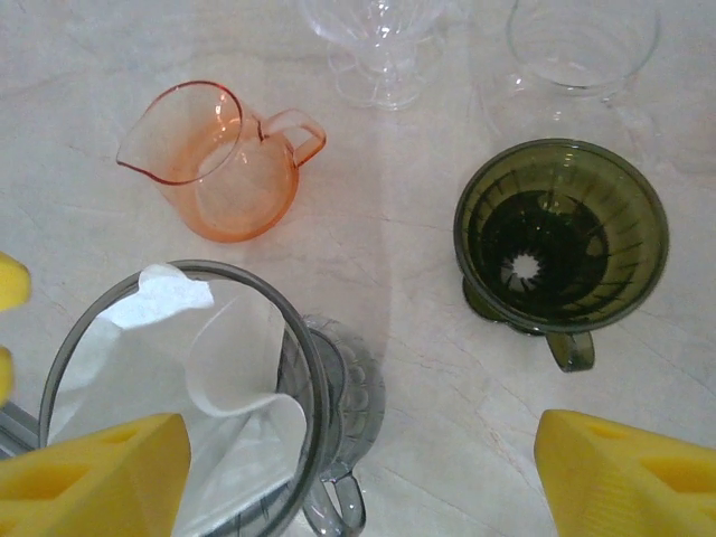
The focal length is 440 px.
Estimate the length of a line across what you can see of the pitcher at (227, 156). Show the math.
Physical size ≈ 11.5 cm
Opposite edges: (154, 101), (290, 203)
Size in the image = √((290 - 154)² + (203 - 101)²) = 170 px
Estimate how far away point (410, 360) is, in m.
0.306
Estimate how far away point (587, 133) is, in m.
0.320
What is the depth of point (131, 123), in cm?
39.4
